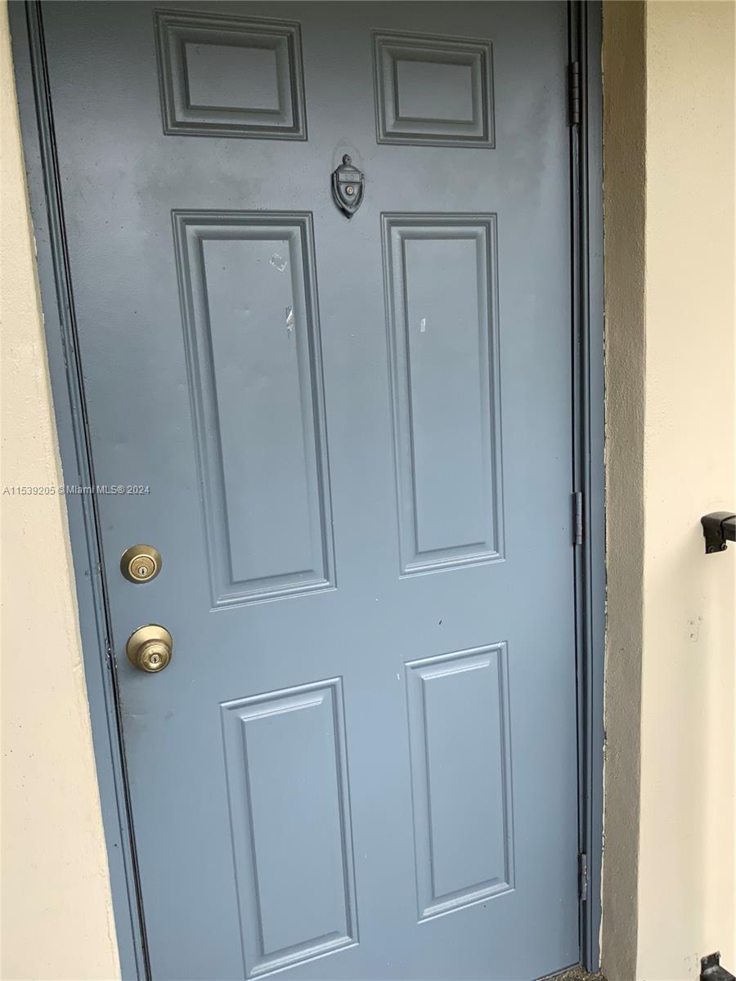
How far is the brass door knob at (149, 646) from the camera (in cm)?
133.5
